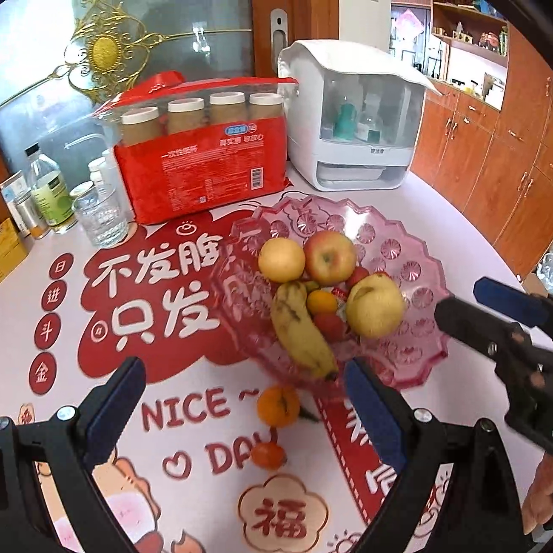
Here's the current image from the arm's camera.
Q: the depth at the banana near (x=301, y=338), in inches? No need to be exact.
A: 8 inches
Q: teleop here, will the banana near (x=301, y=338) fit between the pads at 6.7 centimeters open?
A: yes
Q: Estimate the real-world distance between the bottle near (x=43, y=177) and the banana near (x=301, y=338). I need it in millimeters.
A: 522 millimeters
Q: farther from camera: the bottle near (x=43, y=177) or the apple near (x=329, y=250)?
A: the bottle
